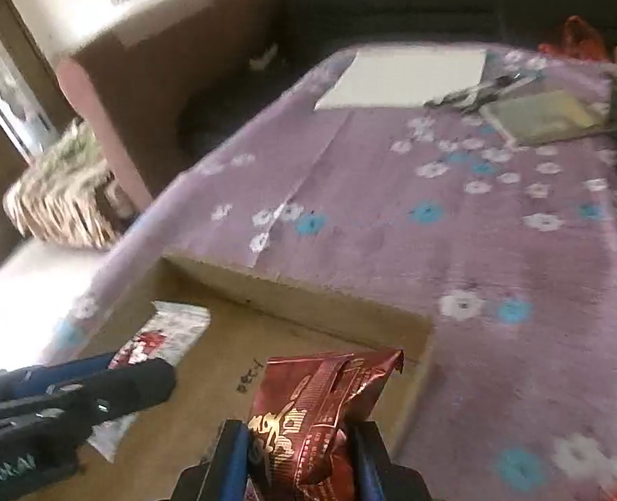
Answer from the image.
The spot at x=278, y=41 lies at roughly 5.1 feet from the camera.
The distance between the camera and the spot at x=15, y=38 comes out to 7.3 feet.
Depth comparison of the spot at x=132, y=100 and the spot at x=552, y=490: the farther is the spot at x=132, y=100.
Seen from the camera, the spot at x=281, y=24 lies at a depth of 5.0 feet.
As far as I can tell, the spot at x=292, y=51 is 5.0 feet from the camera.
